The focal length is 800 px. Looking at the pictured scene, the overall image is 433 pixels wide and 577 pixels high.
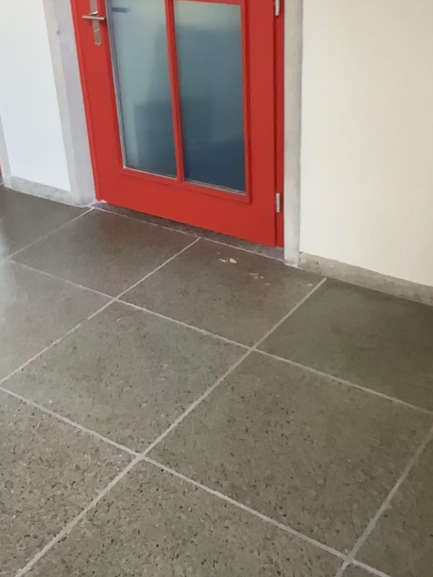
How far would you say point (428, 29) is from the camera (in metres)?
2.76

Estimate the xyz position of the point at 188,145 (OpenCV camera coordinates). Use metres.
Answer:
(-0.13, -0.68, 3.78)

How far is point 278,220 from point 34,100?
1459 mm

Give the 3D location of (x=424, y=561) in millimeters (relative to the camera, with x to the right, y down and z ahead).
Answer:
(556, 730, 2209)

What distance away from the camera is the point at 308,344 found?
3.07 metres

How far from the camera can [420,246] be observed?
3189 mm

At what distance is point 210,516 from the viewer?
7.77 ft

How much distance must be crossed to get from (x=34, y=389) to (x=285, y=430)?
36.3 inches

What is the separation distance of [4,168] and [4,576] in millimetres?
2746

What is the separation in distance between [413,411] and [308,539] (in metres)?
0.65

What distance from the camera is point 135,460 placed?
2.57 m

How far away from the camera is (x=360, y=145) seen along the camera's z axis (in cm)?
313

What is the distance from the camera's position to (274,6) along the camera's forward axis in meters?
3.13

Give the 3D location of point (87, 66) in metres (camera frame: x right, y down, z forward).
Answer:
(-0.62, -1.07, 3.80)

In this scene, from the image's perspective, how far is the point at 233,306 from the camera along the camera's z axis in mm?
3310

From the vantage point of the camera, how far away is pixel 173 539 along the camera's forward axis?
230 cm

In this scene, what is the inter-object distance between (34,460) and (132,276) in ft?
3.79

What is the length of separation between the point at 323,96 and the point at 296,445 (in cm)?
137
